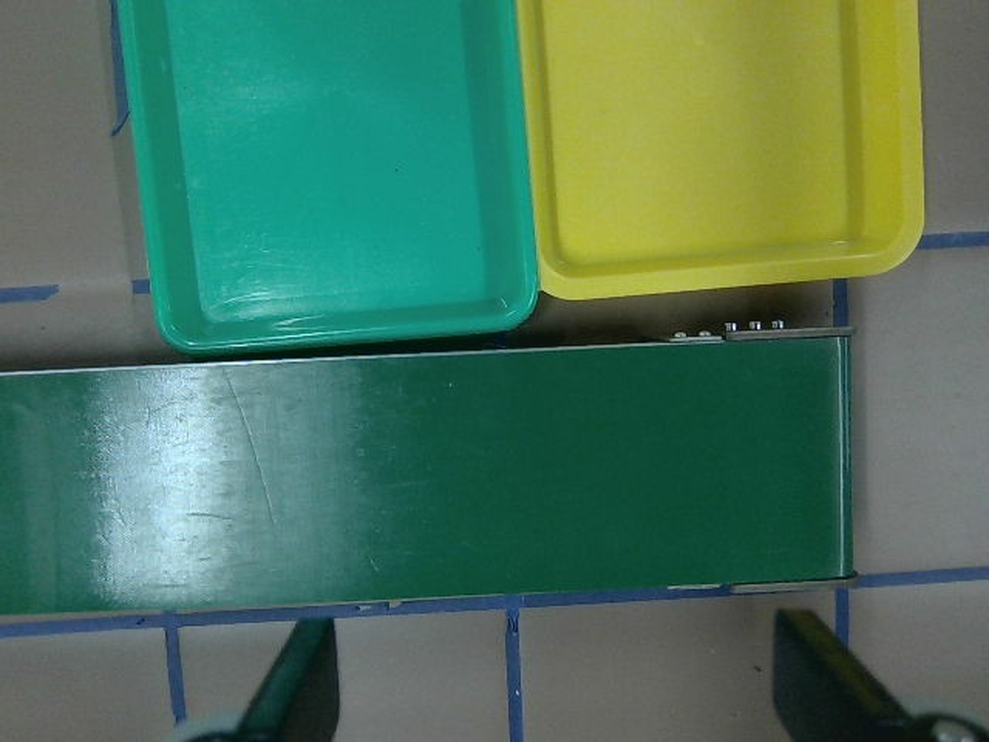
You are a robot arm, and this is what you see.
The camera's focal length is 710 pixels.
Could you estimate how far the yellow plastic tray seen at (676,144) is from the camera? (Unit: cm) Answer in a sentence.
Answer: The camera is 48.7 centimeters from the yellow plastic tray seen at (676,144).
